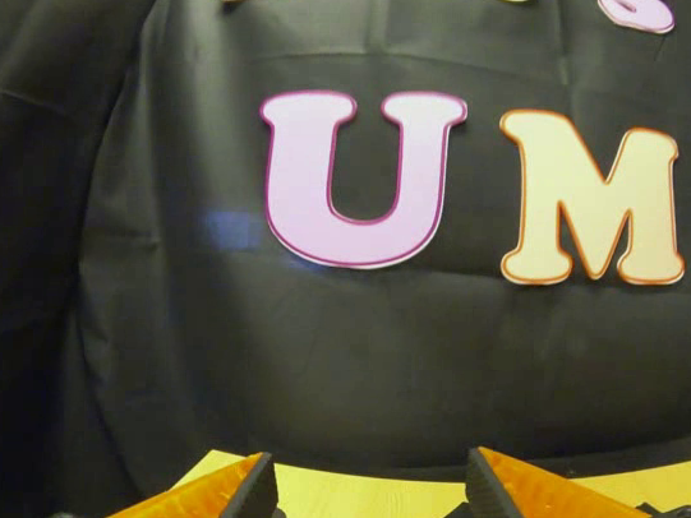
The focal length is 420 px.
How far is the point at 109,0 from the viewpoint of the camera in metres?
0.504

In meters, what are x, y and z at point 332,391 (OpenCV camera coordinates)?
(-0.021, 0.220, 0.564)

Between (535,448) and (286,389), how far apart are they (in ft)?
1.351

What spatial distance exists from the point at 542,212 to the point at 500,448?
0.418 meters

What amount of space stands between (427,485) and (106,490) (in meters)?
0.632

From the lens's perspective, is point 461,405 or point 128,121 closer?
point 461,405

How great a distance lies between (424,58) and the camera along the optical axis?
55.5 centimetres

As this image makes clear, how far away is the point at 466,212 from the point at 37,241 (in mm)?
657

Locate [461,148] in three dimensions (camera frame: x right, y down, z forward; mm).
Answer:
(165, -180, 542)

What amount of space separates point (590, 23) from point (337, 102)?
0.513 m

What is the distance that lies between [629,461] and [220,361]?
738 millimetres

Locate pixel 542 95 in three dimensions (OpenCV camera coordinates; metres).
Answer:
(0.305, -0.295, 0.533)

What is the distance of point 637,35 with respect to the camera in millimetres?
507

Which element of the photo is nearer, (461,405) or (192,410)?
(461,405)

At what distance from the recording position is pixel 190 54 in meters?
0.632

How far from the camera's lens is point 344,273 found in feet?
1.847

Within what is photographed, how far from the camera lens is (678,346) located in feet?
1.621

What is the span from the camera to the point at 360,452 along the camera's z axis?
559mm

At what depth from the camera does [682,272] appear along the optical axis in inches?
19.70

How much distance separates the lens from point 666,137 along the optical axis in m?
0.505
